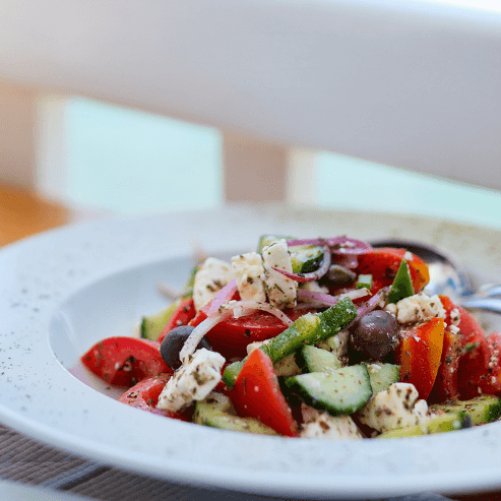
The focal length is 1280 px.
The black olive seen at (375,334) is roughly 2.0 centimetres across.
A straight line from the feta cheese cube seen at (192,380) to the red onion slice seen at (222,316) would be 5.0 centimetres long.
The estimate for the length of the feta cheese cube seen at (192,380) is 2.9 centimetres.
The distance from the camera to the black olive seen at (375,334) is 49.1 centimetres.
